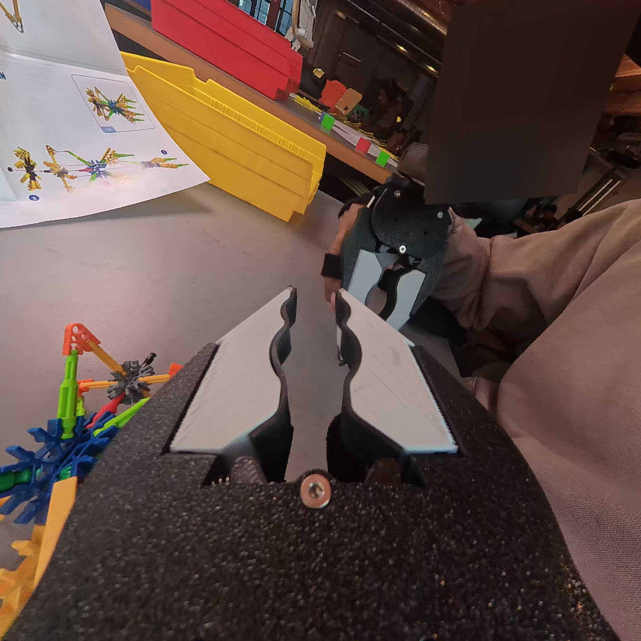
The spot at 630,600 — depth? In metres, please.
0.151 m.
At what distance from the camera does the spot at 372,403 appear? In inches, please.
2.9 in.
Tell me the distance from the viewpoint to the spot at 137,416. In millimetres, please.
70 mm.
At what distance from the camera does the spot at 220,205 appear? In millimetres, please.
396 mm.
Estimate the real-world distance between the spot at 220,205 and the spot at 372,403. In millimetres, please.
408 mm.
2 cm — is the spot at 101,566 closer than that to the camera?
No.
